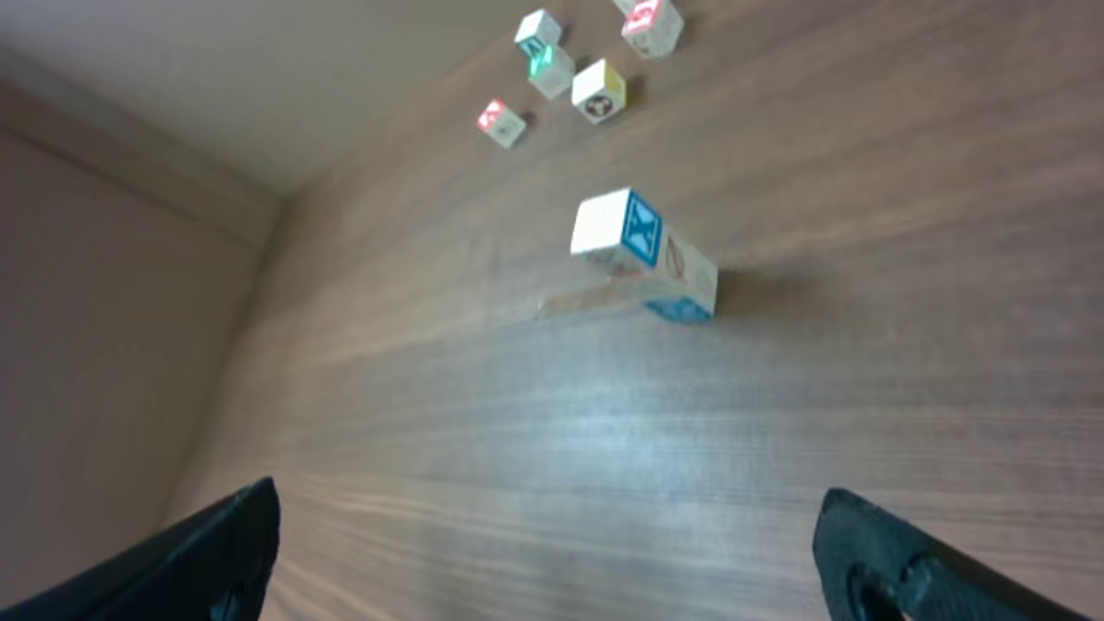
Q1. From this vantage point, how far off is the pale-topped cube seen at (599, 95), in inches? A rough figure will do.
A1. 17 inches.

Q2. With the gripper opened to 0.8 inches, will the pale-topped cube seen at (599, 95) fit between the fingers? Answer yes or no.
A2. No.

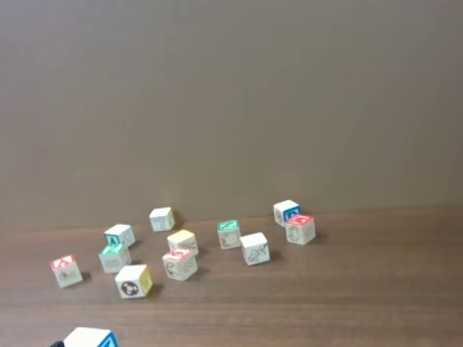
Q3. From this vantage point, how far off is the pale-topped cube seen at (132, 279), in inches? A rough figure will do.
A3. 19 inches.

